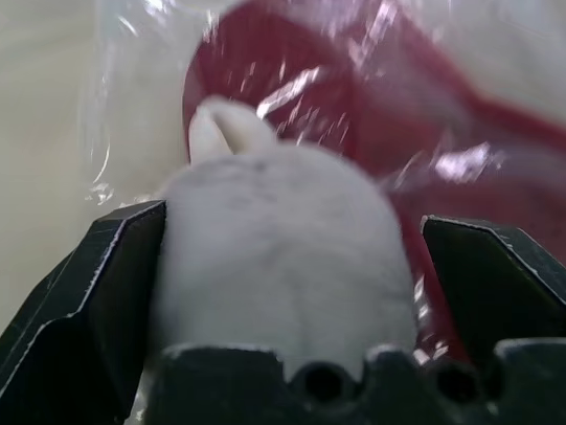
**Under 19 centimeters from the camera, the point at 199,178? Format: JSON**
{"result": true}

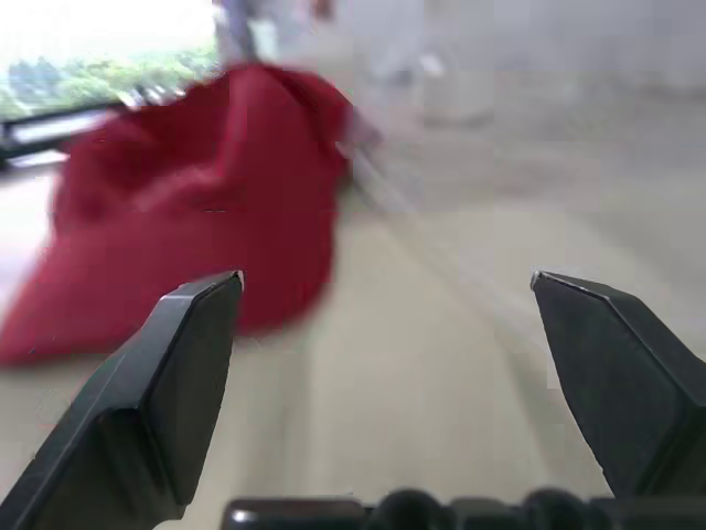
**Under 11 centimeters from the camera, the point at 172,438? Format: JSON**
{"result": true}

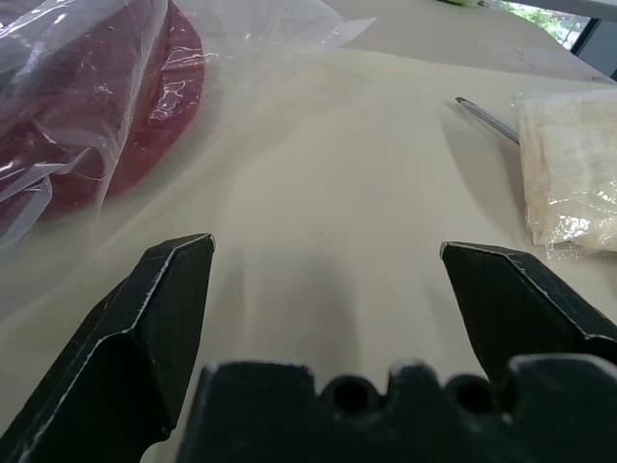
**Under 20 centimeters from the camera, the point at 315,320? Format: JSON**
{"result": true}

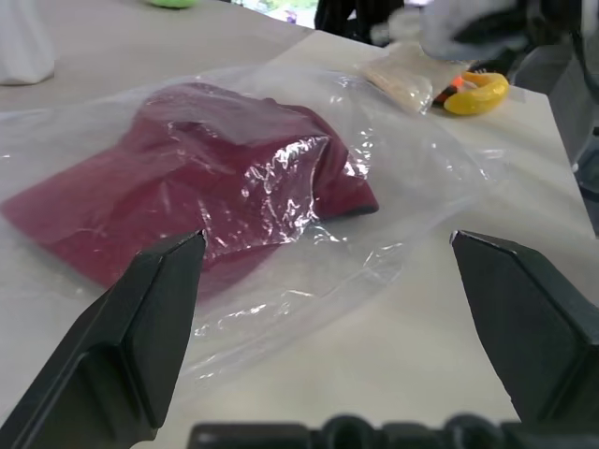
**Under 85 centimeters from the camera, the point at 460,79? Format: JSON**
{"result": true}

